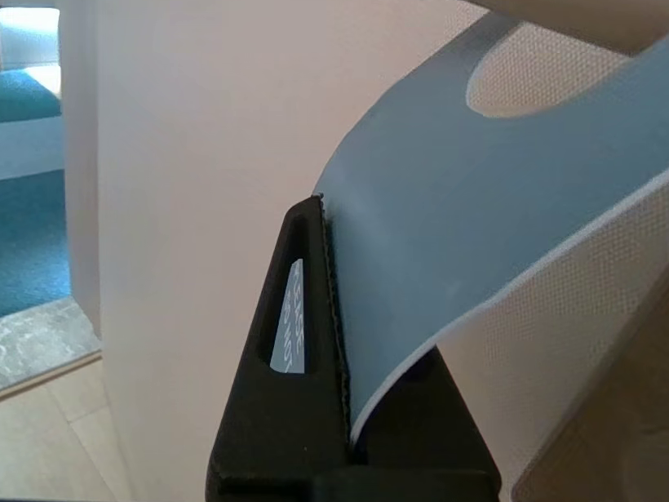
How far does the camera sit from the point at (50, 261) (cm)?
=> Looks like 146 cm.
how far is it the point at (84, 352) to the point at (22, 169)
(Unit: cm)
=> It comes to 99 cm.
Estimate depth: the point at (7, 477). (Unit: cm)
=> Close to 95 cm.
Say the depth of the point at (8, 306). (Unit: cm)
=> Around 128 cm.
